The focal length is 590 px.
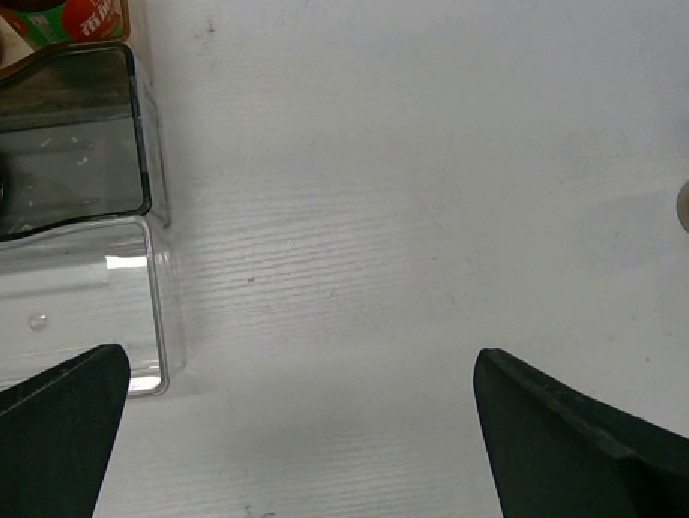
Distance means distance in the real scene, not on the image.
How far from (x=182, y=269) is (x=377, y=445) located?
144 millimetres

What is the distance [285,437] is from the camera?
31.3 centimetres

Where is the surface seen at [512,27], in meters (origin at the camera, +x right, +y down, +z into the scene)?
(0.098, -0.135, 0.352)

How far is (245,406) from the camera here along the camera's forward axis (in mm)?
313

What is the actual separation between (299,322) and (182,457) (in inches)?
3.80

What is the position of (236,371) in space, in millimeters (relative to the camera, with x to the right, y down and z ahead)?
(-59, 61, 315)

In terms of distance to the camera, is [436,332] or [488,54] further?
[488,54]

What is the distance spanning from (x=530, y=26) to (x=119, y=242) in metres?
0.267

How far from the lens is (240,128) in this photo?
0.331m

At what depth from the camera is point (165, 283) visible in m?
0.317

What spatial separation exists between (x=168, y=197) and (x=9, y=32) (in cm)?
12.7

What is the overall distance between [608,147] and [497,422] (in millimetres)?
268

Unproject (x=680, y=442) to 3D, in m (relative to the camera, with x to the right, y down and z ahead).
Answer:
(0.050, 0.027, 0.088)

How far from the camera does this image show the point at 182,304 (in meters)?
0.317

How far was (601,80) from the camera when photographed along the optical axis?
353 mm

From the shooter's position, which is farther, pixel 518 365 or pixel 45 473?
pixel 518 365

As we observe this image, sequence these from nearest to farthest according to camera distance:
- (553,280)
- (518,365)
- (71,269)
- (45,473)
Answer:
(45,473)
(518,365)
(71,269)
(553,280)

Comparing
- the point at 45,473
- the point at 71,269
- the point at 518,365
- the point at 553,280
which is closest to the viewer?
the point at 45,473

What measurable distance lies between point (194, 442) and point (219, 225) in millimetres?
119

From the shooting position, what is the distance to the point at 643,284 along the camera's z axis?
341 millimetres

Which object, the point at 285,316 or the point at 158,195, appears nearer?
the point at 158,195

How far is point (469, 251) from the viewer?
13.16 inches

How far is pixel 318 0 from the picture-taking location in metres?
0.344
